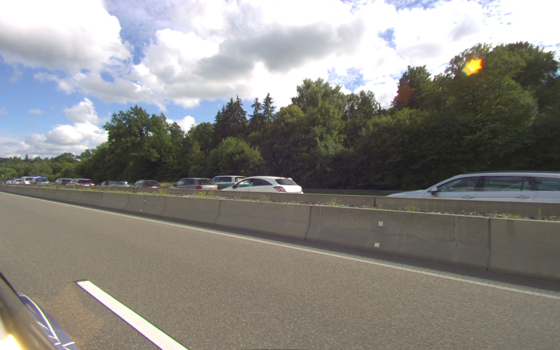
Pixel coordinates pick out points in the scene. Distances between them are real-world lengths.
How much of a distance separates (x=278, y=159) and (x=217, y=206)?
37.2m

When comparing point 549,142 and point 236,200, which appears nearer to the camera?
point 236,200

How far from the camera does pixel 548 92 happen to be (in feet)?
124

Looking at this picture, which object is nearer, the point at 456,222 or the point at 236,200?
the point at 456,222

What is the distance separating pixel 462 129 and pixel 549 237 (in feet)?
92.9

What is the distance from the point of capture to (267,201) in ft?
26.6

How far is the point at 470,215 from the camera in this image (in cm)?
544

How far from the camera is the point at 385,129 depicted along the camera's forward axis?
33834mm

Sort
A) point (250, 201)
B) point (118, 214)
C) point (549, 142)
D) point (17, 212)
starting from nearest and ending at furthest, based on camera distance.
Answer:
point (250, 201)
point (118, 214)
point (17, 212)
point (549, 142)

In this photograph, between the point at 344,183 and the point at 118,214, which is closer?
the point at 118,214

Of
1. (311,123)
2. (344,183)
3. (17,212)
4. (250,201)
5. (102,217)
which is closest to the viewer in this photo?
(250,201)

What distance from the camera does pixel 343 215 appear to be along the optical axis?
6400mm

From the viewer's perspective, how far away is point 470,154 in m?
27.9

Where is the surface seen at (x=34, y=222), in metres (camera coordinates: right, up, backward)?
(-8.55, -1.69, -10.31)

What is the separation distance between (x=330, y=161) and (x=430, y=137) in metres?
12.2

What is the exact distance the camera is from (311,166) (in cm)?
4052

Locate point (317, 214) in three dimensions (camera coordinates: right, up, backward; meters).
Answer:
(0.98, -0.93, -6.86)

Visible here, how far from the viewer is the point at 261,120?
78.1m

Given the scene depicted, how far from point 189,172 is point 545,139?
216ft

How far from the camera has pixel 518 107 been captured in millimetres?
28259

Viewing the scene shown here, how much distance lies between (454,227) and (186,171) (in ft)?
260

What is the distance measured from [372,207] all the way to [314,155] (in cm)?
3302

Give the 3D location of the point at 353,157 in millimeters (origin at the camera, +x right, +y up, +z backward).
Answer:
(9834, 2027, -36708)
